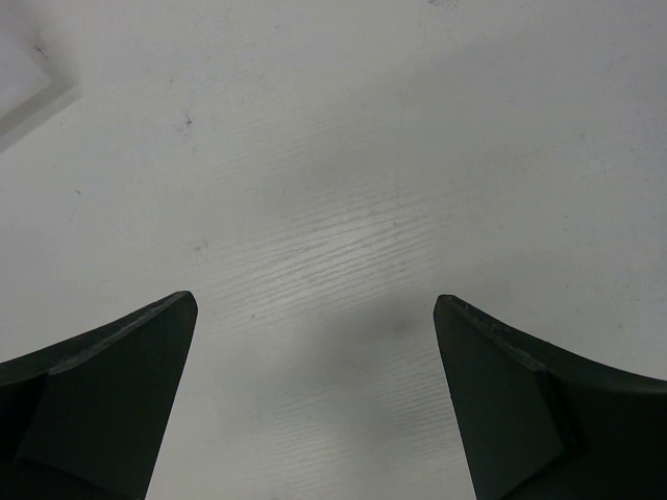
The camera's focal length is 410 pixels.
The z-distance from the camera to point (x=445, y=400) is 25.5 centimetres.
Point (x=188, y=132) is at a depth of 28.7 centimetres.
Measured from the camera, point (x=512, y=96) is 26.4 centimetres away.
Seen from the camera, point (x=381, y=200) lies at a depth of 26.8 centimetres.
The estimated depth of point (x=145, y=260) from the camera is 28.3 centimetres.
Looking through the camera, point (x=87, y=264) is about 28.8 centimetres away.
